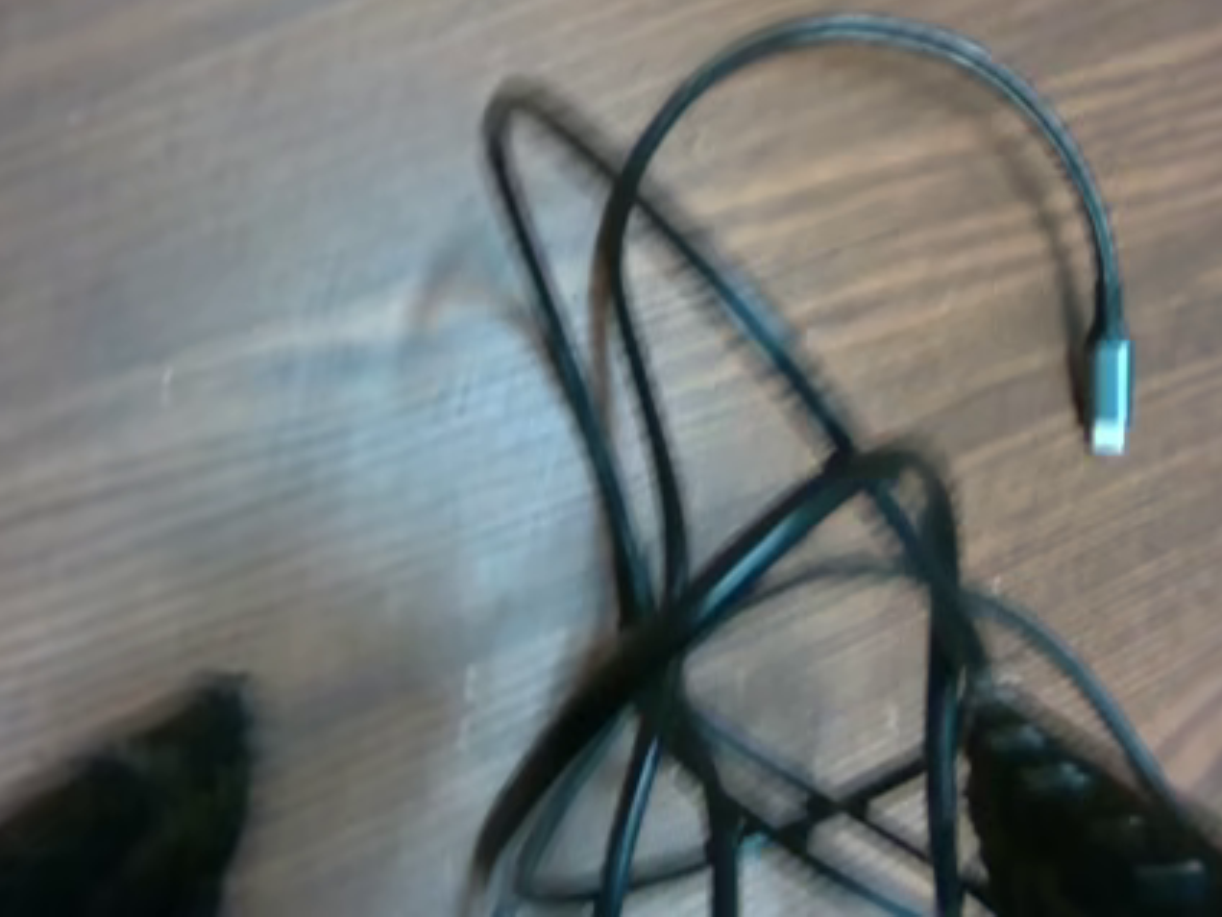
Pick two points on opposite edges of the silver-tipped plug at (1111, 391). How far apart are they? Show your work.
Actual size ≈ 3.0 cm
Opposite edges: (1107, 455), (1115, 340)
Size in pixels = √((1115 − 1107)² + (455 − 340)²) = 115 px
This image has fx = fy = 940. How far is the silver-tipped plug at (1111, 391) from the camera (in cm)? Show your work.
Depth = focal length × actual size ÷ size in pixels = 940 × 3.0 ÷ 115 = 24.5 cm
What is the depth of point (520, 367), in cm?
21.1
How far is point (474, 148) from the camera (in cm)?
21.8
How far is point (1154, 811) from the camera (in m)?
0.067
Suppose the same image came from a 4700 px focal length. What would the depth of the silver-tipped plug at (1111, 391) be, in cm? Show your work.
Depth = focal length × actual size ÷ size in pixels = 4700 × 3.0 ÷ 115 = 122.6 cm
